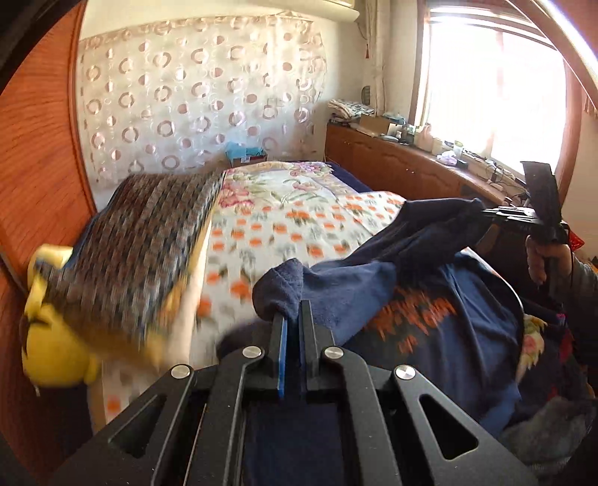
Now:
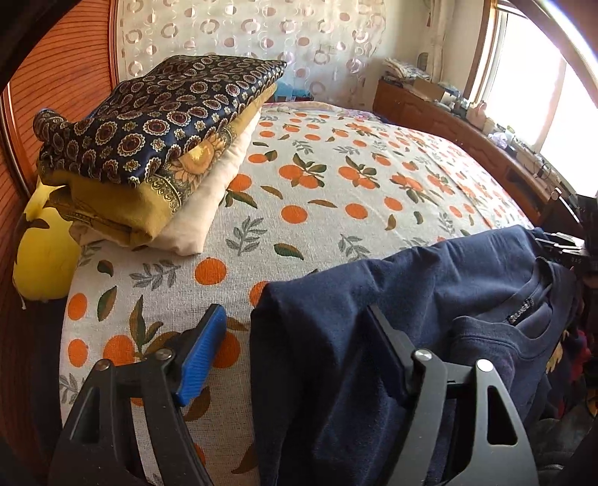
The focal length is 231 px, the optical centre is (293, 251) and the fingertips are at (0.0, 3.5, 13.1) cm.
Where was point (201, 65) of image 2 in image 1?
[153, 201]
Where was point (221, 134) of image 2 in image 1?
[182, 276]
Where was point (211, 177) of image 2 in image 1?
[182, 311]
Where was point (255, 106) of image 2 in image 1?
[202, 236]
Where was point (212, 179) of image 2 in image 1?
[183, 312]
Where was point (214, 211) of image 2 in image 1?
[190, 337]
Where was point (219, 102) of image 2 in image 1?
[174, 256]
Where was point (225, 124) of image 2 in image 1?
[183, 269]
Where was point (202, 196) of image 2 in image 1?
[179, 328]
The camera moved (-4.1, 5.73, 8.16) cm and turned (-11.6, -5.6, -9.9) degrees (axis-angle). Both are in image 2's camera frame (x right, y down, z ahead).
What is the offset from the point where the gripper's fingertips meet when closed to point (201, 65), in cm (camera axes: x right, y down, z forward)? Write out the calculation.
In image 1: (153, 201)
Lens distortion: too large to triangulate
Depth ≈ 18.0 cm
Right of the camera ≈ -10.4 cm
Down from the camera ≈ -20.9 cm
Offset = (right, down, depth) − fingertips = (-10.4, -20.9, 18.0) − (0.0, 3.5, 13.1) = (-10.4, -24.4, 4.9) cm
Between the fingers? no
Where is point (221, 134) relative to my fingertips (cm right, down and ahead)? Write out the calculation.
In image 1: (182, 276)
Lens distortion: too large to triangulate
Depth ≈ 17.0 cm
Right of the camera ≈ -6.1 cm
Down from the camera ≈ -9.9 cm
Offset = (right, down, depth) − fingertips = (-6.1, -9.9, 17.0) − (0.0, 3.5, 13.1) = (-6.1, -13.4, 3.9) cm
Between the fingers? no
